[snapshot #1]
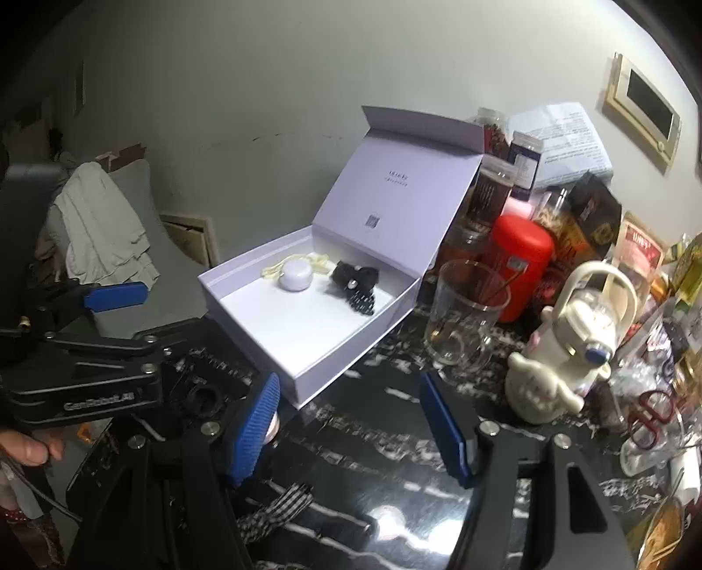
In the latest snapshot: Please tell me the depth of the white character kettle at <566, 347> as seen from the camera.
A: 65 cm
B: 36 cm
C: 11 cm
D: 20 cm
D
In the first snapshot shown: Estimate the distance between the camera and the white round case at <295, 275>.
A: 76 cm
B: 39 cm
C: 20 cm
B
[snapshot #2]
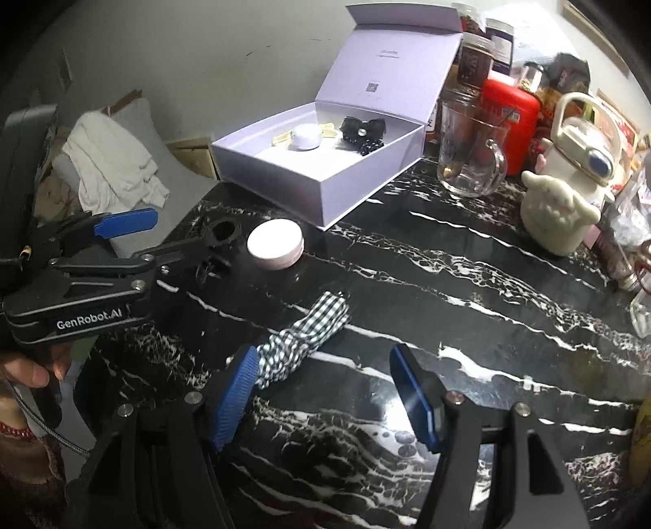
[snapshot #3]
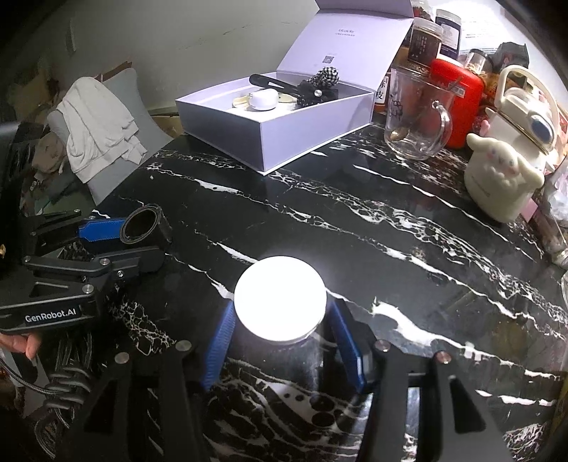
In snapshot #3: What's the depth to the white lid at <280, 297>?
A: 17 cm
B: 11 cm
B
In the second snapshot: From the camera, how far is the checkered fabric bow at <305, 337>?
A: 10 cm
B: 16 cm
B
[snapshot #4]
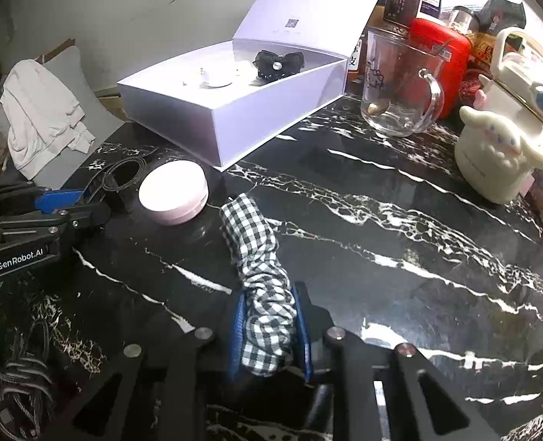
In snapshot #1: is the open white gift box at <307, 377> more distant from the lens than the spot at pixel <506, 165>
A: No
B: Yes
A
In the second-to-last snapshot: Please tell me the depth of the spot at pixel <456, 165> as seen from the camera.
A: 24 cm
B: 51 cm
A
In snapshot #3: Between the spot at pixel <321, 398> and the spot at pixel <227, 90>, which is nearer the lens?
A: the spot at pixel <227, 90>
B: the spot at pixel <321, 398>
B
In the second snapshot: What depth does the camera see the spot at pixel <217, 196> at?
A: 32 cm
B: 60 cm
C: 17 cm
A
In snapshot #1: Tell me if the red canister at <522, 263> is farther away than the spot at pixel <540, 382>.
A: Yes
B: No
A
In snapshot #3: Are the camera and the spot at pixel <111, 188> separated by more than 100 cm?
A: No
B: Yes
A
